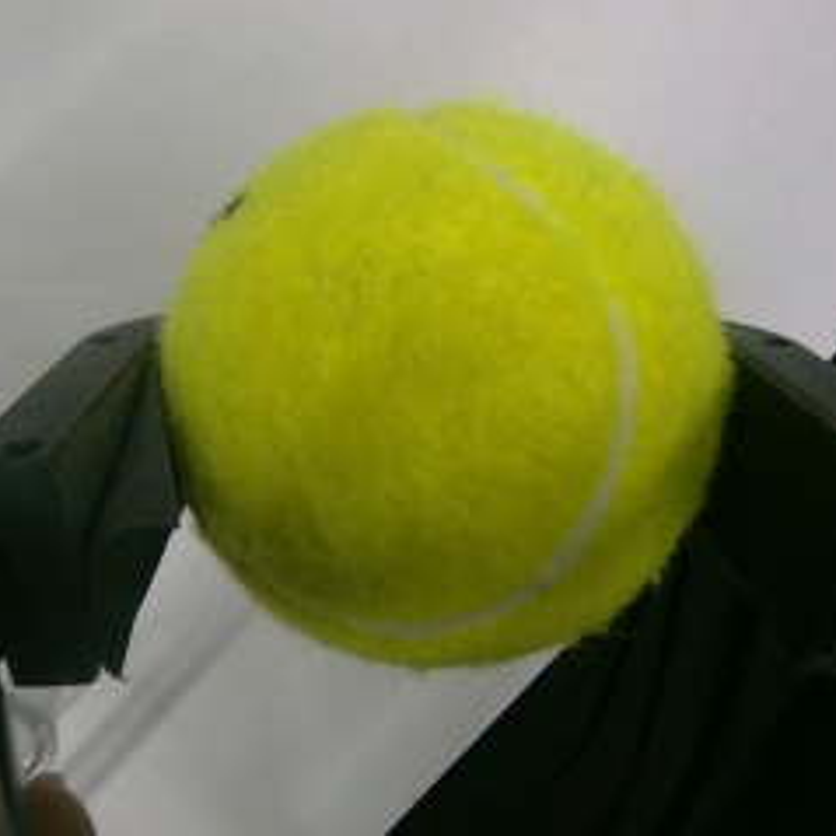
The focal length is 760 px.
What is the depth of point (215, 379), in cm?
6.7
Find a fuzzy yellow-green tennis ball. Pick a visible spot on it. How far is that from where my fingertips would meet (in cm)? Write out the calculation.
Where the fingertips would meet: at (432, 383), depth ≈ 10.8 cm
Fuzzy yellow-green tennis ball: at (445, 348), depth ≈ 6.0 cm
Forward = object depth − fingertip depth = 6.0 − 10.8 = -4.8 cm
Right of the fingertips ≈ -0.1 cm
Down from the fingertips ≈ -0.1 cm
Total distance = √(forward² + right² + down²) = √((-4.8)² + (-0.1)² + (-0.1)²) = 4.8 cm
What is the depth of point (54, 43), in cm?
17.4
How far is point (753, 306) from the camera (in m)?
0.234
